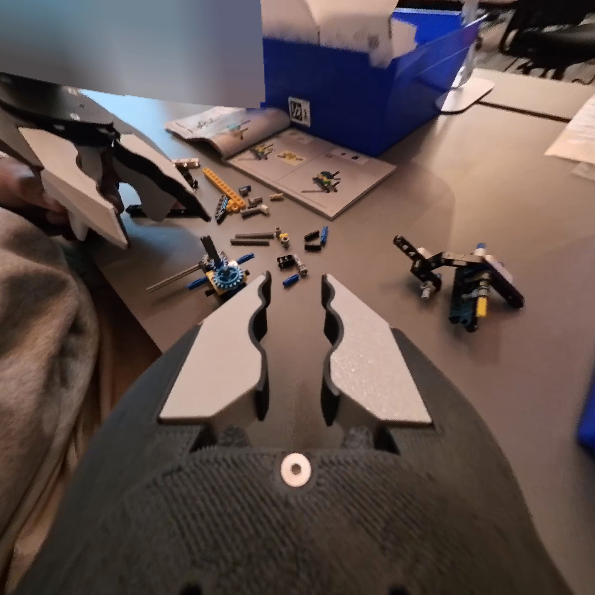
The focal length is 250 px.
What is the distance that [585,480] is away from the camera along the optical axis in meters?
0.13

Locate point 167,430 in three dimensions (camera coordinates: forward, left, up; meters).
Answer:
(0.060, 0.032, -0.032)

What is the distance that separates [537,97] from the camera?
414 mm

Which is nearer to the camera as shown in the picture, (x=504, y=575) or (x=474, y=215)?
(x=504, y=575)

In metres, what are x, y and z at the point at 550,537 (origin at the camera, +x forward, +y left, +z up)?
(0.121, -0.123, -0.117)

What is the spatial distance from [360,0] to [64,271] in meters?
0.36

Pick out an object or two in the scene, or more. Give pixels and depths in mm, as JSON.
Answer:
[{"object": "open instruction booklet", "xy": [306, 174], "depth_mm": 315}, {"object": "blue bin", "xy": [354, 96], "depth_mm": 292}]

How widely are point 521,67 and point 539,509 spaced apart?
259.8 centimetres

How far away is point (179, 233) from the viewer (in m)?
0.27

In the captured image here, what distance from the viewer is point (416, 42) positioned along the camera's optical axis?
37.3 centimetres

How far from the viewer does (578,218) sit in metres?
0.25

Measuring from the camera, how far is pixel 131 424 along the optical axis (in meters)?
0.06

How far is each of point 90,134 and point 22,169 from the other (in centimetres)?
5.7

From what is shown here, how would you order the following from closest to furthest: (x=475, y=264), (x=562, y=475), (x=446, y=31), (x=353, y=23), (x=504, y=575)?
(x=504, y=575) < (x=562, y=475) < (x=475, y=264) < (x=353, y=23) < (x=446, y=31)

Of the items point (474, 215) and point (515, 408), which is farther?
point (474, 215)

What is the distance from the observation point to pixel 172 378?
73 millimetres

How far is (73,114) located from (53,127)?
0.81 inches

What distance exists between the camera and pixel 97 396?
0.670ft
